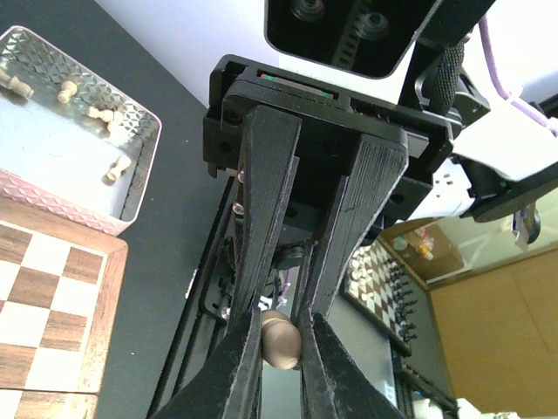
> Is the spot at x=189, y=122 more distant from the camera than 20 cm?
Yes
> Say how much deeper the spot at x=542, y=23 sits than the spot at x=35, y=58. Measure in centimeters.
Approx. 20.1 cm
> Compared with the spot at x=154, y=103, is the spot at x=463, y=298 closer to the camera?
No
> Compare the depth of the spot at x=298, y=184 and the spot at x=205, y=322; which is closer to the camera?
The spot at x=298, y=184
